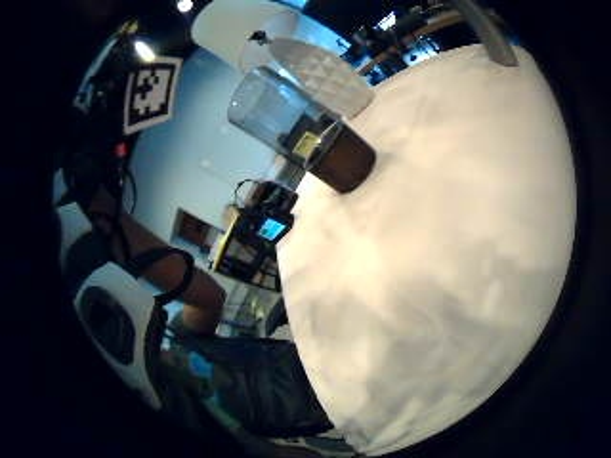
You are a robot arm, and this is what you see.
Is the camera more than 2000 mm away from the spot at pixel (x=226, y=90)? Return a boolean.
False

